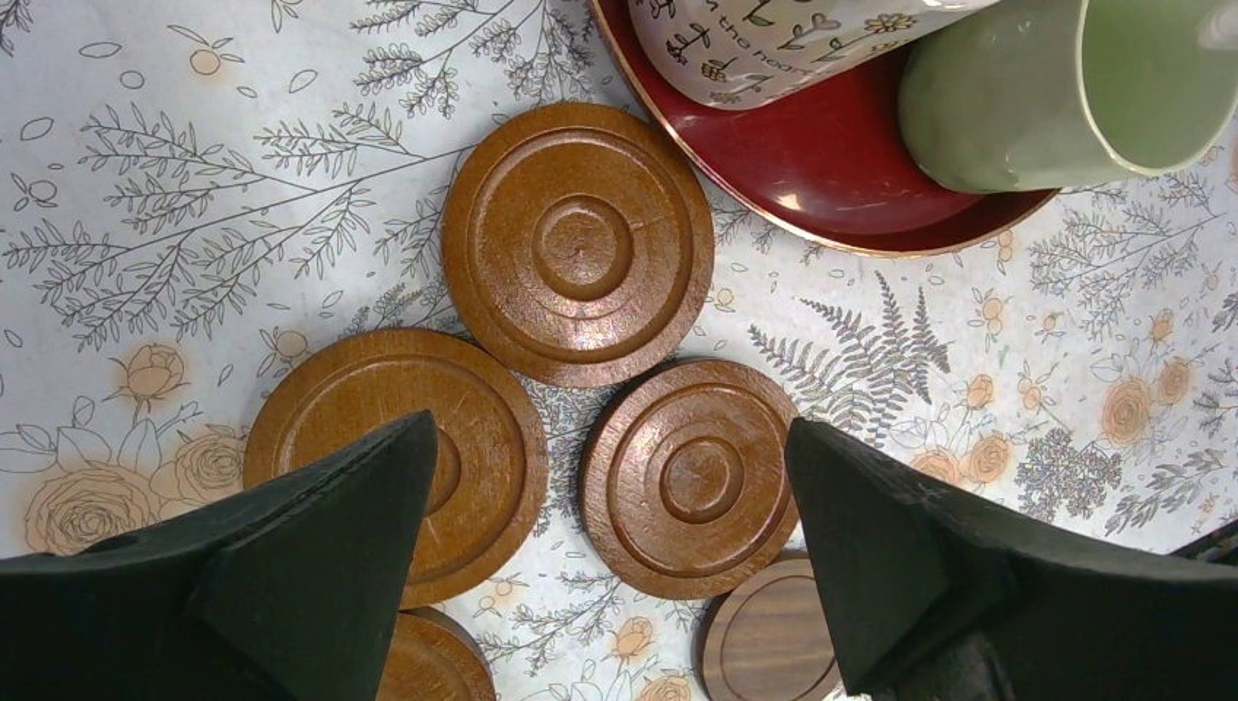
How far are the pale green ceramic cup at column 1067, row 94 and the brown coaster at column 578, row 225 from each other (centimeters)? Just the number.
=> 17.6
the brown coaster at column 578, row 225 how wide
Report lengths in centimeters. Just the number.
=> 10.8
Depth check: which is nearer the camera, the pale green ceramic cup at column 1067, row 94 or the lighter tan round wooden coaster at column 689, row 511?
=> pale green ceramic cup
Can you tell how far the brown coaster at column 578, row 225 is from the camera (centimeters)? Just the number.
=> 24.7
